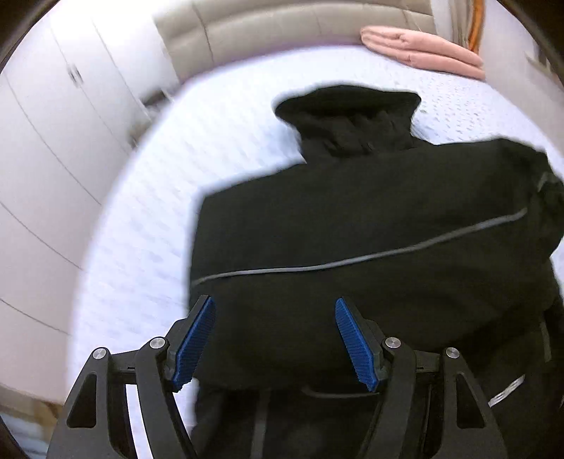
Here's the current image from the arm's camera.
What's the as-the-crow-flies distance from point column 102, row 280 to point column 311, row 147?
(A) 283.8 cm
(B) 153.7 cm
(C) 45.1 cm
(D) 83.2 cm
(C)
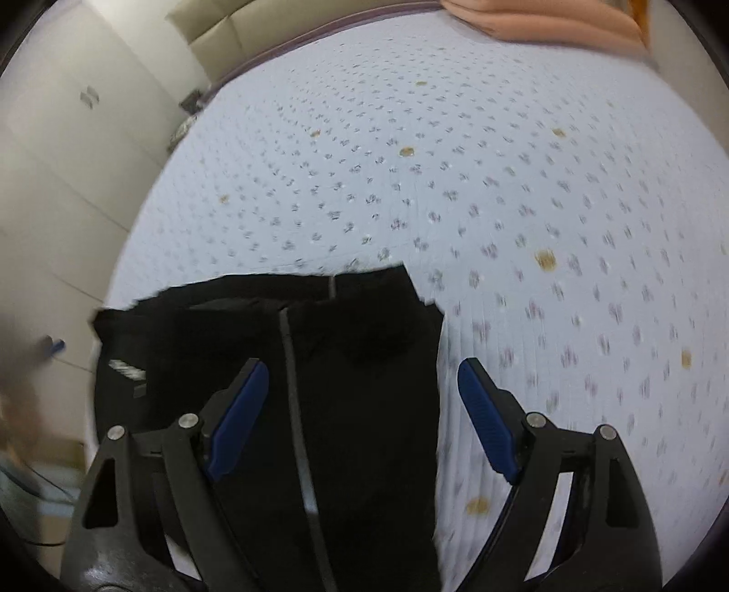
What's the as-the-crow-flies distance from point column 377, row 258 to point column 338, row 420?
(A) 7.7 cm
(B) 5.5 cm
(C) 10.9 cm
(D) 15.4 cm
(D)
